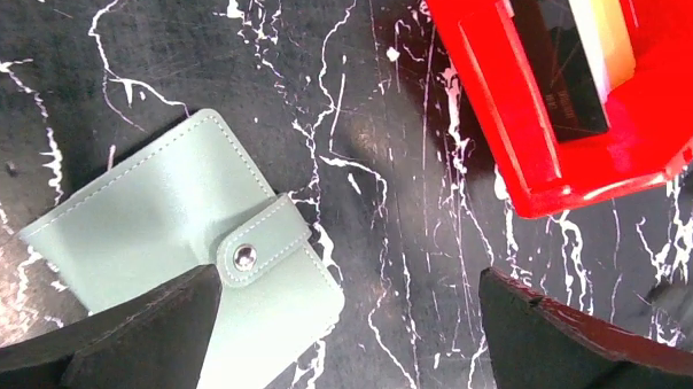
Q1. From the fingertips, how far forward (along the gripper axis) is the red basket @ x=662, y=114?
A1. about 0.11 metres

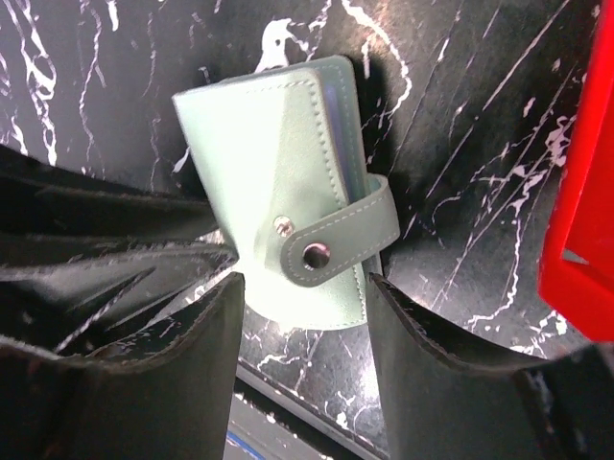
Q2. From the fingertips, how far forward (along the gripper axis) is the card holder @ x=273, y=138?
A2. about 0.03 metres

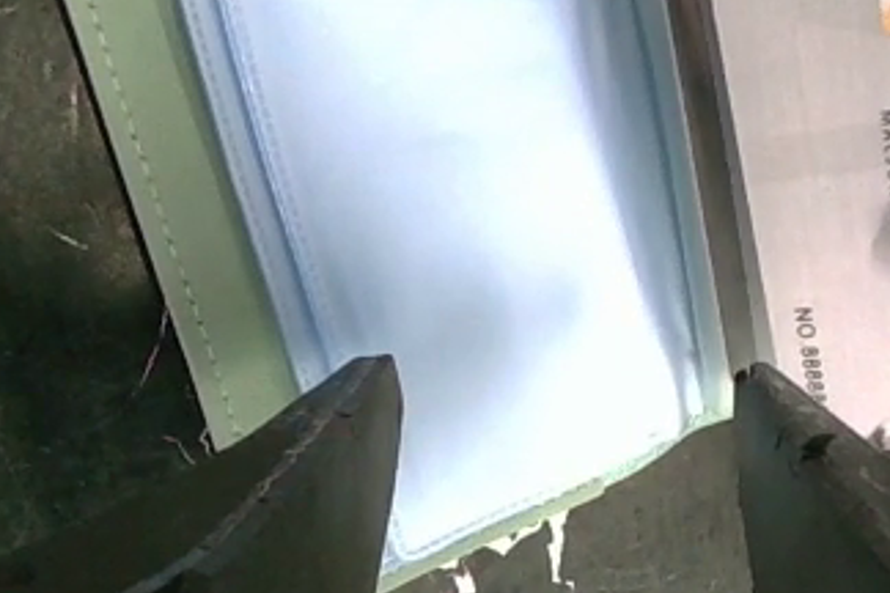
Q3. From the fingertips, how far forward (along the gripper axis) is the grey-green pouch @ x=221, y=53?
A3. about 0.03 metres

